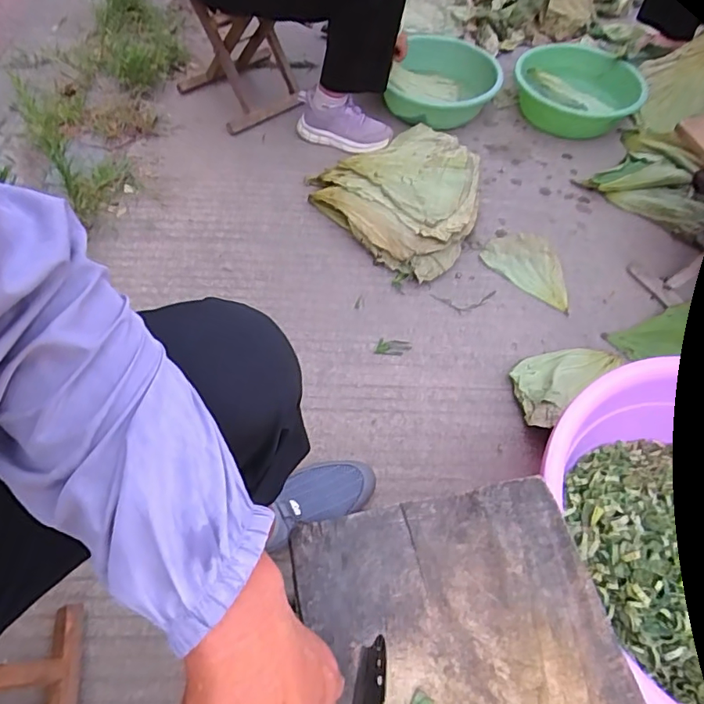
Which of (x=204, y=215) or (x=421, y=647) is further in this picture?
(x=204, y=215)

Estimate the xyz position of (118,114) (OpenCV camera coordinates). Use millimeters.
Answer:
(-614, -625, 1371)

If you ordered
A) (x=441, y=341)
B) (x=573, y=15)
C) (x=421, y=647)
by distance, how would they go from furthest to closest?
(x=573, y=15) → (x=441, y=341) → (x=421, y=647)

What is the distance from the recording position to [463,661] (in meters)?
0.480

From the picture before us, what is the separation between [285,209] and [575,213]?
69.4 centimetres

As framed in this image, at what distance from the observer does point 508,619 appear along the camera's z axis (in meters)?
0.502

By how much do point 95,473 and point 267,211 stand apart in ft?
3.297

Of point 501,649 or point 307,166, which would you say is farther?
point 307,166

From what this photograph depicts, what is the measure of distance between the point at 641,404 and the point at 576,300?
36.1cm

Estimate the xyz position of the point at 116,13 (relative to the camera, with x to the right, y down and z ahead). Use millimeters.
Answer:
(-705, -1012, 1559)

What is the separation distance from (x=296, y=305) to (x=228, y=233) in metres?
0.264

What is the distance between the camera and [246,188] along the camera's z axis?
4.024ft

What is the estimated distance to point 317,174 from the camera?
1.257 meters

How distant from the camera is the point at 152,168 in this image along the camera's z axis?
4.181 ft

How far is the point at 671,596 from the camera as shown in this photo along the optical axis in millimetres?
696

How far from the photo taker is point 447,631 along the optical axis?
0.493 m

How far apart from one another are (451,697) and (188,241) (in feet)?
3.175

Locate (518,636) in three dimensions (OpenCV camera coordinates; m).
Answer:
(0.158, 0.269, 0.494)

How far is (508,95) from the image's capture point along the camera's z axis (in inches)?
57.36

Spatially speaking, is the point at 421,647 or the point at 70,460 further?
the point at 421,647

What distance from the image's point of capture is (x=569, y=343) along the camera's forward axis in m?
1.019

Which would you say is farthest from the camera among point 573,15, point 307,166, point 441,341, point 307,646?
point 573,15

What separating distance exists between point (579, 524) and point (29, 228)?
30.24 inches
